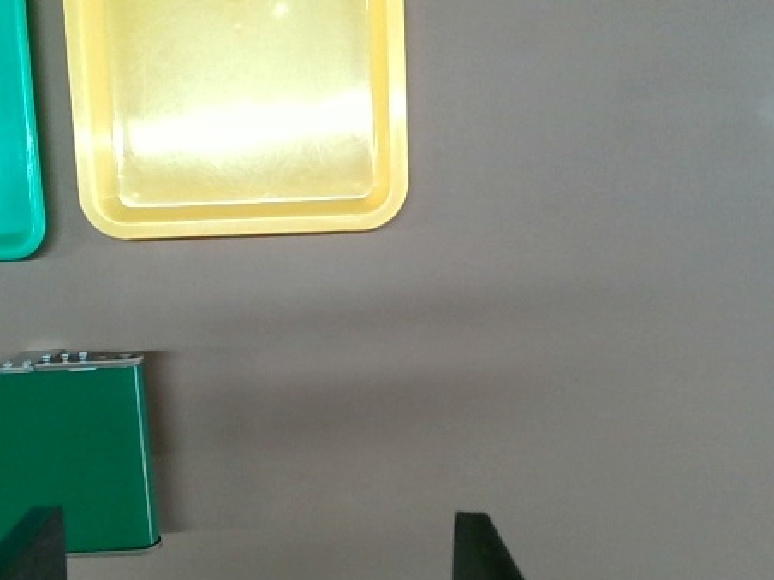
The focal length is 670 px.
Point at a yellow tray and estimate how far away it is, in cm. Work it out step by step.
Pixel: (233, 0)
Endpoints: (70, 56), (403, 48)
Size in the image = sqrt((403 - 70)^2 + (56 - 48)^2) = 333 px
Actual size ≈ 26.2 cm
Distance from the camera = focal length * actual size / size in the image = 670 * 26.2 / 333 = 52.7 cm
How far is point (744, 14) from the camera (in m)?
0.535
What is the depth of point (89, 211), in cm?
53.3
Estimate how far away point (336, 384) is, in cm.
57.8
